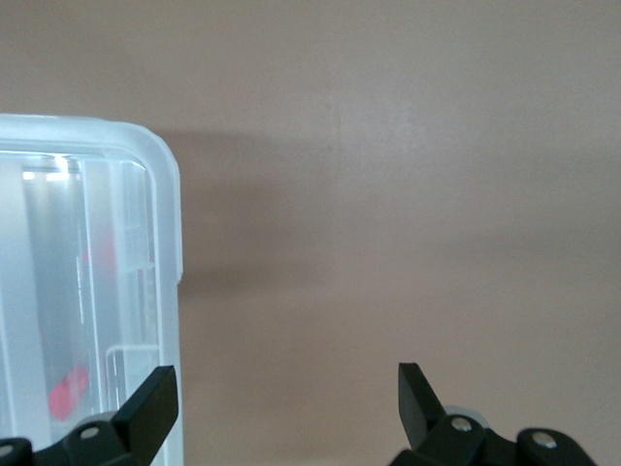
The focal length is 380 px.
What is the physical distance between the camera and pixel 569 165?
0.445 metres

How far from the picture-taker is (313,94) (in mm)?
404

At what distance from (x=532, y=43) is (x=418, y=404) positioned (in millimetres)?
451

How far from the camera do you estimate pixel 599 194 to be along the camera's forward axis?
0.455 m

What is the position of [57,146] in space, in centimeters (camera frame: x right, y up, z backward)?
(-17.4, 6.0, -25.4)

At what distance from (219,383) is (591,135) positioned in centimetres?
53.6

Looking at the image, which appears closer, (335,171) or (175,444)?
(175,444)

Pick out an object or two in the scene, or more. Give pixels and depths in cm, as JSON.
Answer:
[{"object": "box", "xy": [146, 165], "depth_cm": 24.7}]

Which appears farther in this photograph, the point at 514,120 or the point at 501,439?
the point at 514,120

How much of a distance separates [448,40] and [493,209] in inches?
7.79

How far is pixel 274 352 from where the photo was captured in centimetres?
45.7

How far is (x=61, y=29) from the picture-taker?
371 millimetres

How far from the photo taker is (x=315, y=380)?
46.9 centimetres

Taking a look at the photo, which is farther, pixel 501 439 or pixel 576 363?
pixel 576 363

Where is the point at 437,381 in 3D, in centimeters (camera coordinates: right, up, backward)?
(16.1, -19.0, -48.4)

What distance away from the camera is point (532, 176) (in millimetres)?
443

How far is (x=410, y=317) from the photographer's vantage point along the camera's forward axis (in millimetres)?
464

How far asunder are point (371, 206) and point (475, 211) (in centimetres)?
12.8
